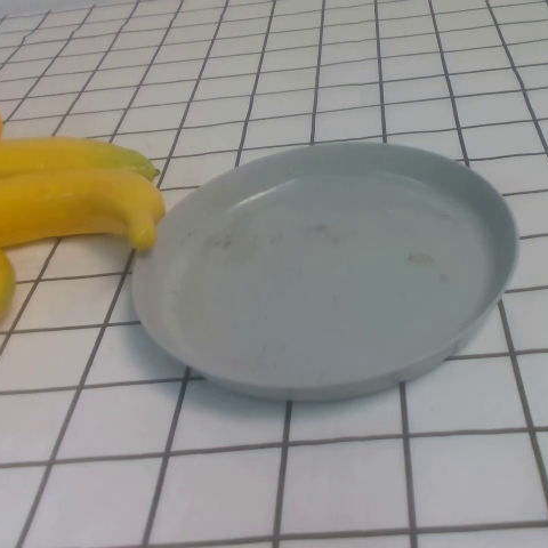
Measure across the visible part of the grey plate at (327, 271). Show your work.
Physical size ≈ 18.6 cm
Opposite edges: (135, 299), (517, 245)
Size in pixels = √((517 − 135)² + (299 − 245)²) = 386 px
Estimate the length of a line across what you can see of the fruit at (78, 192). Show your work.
Physical size ≈ 3.6 cm
Opposite edges: (77, 233), (79, 169)
Size in pixels = √((79 − 77)² + (233 − 169)²) = 64 px
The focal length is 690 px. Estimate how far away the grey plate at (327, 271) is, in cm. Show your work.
Distance from the camera = focal length × physical size / size in pixels = 690 × 18.6 / 386 = 33.2 cm
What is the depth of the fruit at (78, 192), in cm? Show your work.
Distance from the camera = focal length × physical size / size in pixels = 690 × 3.6 / 64 = 38.8 cm
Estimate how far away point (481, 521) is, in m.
0.246
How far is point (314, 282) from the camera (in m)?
0.351
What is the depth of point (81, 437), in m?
0.298
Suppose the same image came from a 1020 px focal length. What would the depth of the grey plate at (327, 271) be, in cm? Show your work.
Distance from the camera = focal length × physical size / size in pixels = 1020 × 18.6 / 386 = 49.2 cm
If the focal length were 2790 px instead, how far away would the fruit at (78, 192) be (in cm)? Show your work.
Distance from the camera = focal length × physical size / size in pixels = 2790 × 3.6 / 64 = 156.9 cm
